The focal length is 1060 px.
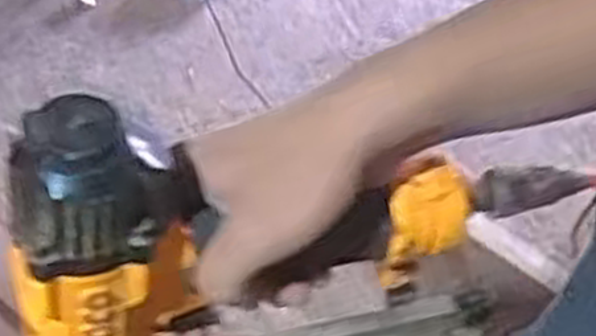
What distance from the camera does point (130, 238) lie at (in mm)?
415

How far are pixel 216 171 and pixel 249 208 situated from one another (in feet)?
0.071

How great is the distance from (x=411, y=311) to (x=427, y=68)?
171mm

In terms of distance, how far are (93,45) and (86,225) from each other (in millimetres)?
1612

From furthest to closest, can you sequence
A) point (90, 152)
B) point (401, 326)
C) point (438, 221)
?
point (401, 326) > point (438, 221) > point (90, 152)

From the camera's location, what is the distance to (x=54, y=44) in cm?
195.5

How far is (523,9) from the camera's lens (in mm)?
440

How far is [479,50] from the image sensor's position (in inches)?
17.25

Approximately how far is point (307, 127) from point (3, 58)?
159.3 centimetres

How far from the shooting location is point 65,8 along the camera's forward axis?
2.023 m

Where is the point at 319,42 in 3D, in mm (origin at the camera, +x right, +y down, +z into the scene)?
(39, -235, 2020)

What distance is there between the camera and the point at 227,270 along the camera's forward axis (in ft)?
1.421

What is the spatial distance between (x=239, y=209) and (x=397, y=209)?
0.262 feet

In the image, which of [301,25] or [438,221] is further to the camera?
[301,25]

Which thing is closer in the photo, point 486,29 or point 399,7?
point 486,29

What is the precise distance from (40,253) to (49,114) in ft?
0.175

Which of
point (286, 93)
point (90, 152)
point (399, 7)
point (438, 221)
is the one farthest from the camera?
point (399, 7)

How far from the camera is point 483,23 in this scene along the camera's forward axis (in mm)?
441

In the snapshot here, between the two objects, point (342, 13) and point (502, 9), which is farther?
point (342, 13)

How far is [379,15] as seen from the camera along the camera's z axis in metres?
2.101

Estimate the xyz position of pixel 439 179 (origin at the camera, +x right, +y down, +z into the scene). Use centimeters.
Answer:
(6.4, 0.5, 48.7)

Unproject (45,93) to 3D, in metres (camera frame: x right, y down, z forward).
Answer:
(-0.455, -0.135, 1.906)

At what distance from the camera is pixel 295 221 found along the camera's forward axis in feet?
1.424
